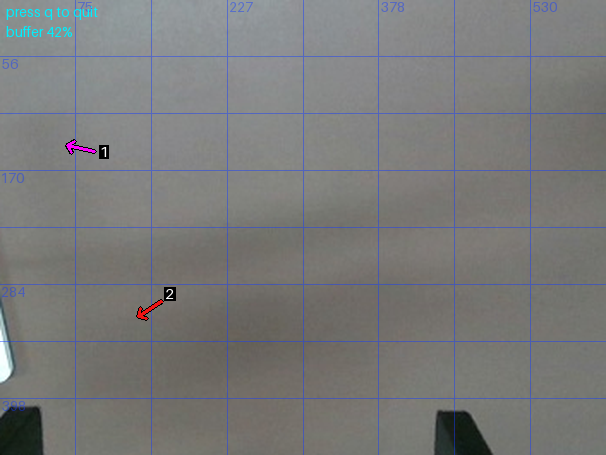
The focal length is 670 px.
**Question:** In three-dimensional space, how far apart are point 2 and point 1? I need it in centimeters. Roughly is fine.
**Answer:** ~16 cm

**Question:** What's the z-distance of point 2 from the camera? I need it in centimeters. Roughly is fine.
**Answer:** ~58 cm

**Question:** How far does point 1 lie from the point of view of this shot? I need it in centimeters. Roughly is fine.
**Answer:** ~54 cm

